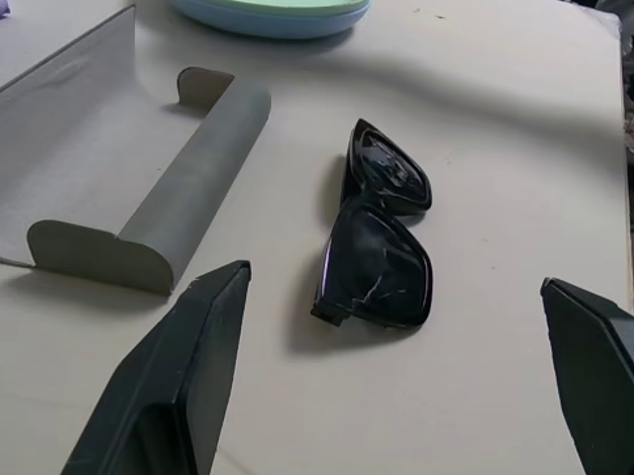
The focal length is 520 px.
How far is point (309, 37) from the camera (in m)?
0.432
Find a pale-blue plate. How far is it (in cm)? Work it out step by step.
Location: (260, 17)
Edges: (169, 2), (355, 23)
Apparent size = √((355 - 169)² + (23 - 2)²) = 187 px
Real size ≈ 15.5 cm
Depth = focal length · real size / apparent size = 520 · 15.5 / 187 = 43.1 cm
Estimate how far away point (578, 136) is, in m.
0.399
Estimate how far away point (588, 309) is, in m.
0.105
